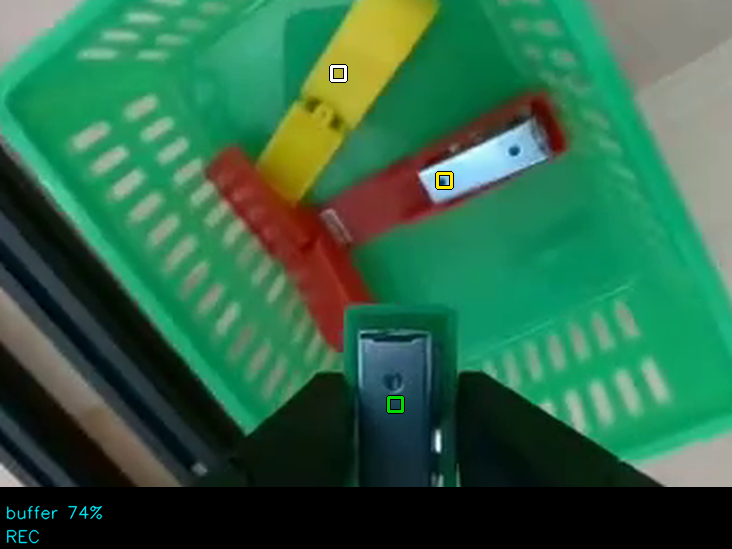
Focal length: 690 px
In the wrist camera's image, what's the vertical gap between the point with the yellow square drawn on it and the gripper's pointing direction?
18 mm up
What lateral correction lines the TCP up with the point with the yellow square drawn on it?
19 mm right
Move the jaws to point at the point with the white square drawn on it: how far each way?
9 mm left, 45 mm up
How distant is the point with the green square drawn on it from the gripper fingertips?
12 mm
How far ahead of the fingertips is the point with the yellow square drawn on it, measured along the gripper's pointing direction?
86 mm
